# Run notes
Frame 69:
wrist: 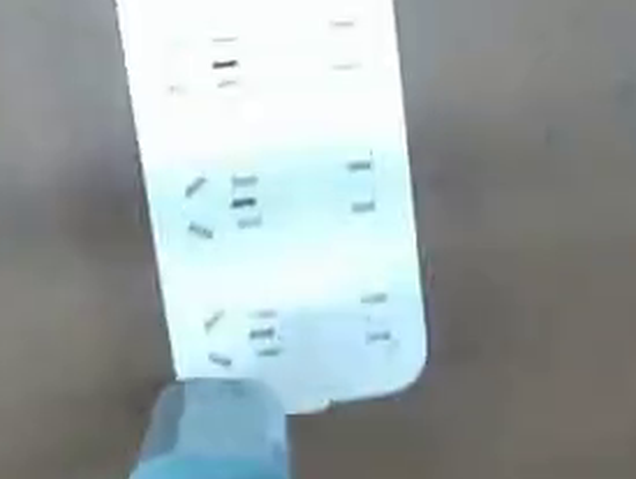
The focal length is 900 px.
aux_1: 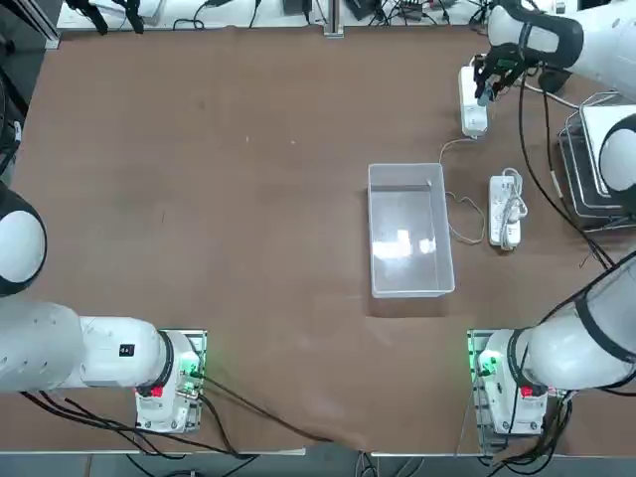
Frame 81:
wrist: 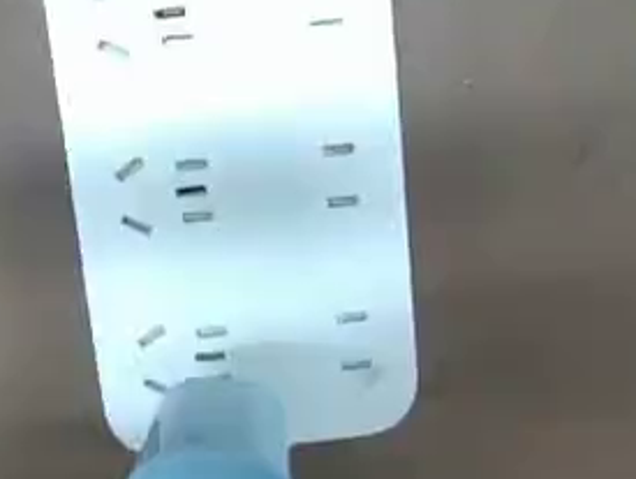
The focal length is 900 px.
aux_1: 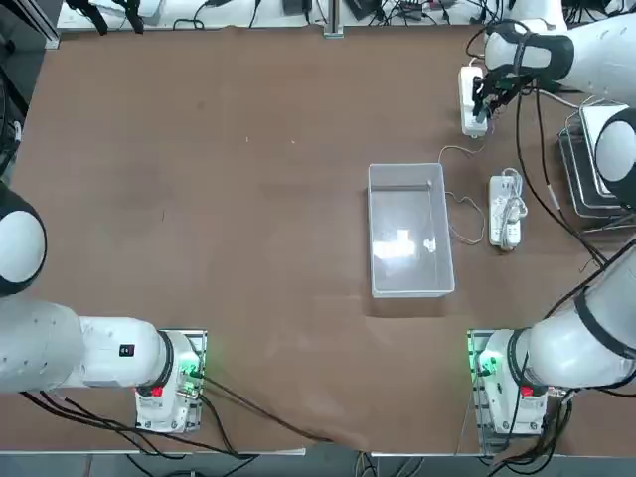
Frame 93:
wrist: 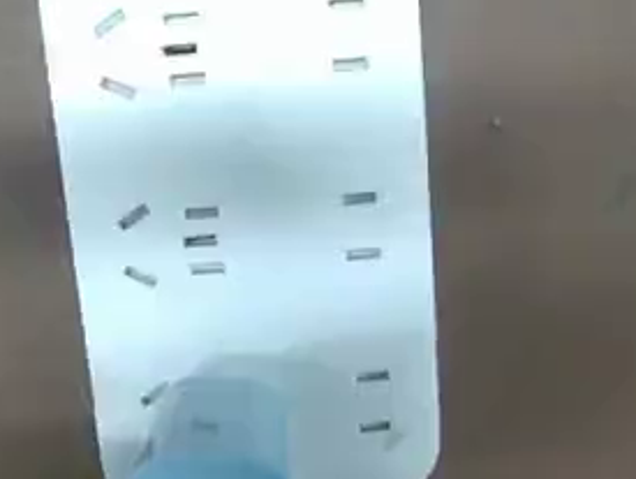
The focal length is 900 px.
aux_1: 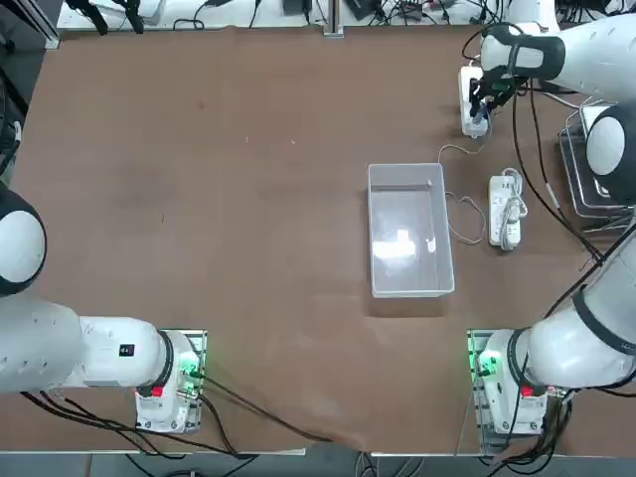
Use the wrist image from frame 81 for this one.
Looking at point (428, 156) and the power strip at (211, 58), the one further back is point (428, 156).
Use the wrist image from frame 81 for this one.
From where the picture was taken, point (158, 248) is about 21.5 cm away.
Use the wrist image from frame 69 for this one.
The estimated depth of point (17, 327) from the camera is 29.3 cm.
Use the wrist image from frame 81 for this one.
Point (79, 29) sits 20.6 cm from the camera.
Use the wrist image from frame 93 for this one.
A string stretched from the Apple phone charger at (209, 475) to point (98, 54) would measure 9.9 cm.
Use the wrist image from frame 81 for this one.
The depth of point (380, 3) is 21.1 cm.
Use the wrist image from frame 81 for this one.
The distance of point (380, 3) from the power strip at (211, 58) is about 4.1 cm.
